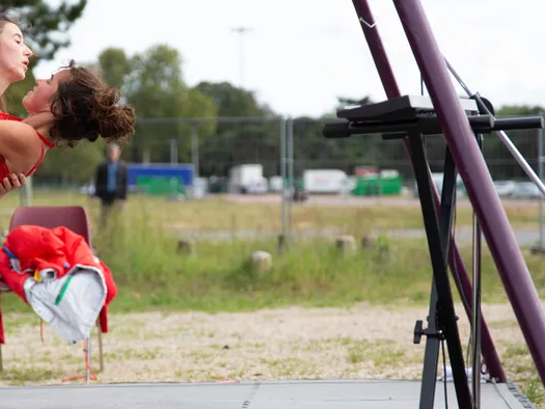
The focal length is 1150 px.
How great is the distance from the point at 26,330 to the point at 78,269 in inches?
111

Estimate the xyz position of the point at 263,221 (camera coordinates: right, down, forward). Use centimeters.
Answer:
(-12, 21, 1408)

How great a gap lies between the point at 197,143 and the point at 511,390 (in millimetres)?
10742

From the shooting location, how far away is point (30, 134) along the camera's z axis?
4.06m

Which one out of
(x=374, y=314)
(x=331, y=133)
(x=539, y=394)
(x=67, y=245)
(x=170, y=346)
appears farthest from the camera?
(x=374, y=314)

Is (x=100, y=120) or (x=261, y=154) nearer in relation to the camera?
(x=100, y=120)

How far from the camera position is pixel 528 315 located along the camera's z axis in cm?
304

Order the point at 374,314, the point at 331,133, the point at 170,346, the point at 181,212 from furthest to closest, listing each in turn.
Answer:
the point at 181,212
the point at 374,314
the point at 170,346
the point at 331,133

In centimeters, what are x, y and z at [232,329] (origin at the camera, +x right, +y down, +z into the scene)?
(-32, 98, 903)

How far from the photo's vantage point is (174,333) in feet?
29.0

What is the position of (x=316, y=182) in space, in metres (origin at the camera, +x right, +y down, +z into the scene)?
(0.57, -0.29, 15.30)

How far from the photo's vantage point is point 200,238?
45.1 ft

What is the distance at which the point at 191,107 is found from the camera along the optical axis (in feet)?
247

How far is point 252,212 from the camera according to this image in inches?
565

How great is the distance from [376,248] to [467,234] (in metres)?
3.84

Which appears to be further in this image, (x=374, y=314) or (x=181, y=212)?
(x=181, y=212)

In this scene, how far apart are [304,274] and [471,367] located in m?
8.60

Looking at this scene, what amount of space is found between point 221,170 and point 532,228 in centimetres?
425

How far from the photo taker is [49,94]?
4.11m

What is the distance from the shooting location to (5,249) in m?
6.76

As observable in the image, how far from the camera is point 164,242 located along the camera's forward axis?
523 inches

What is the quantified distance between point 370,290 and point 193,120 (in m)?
4.40
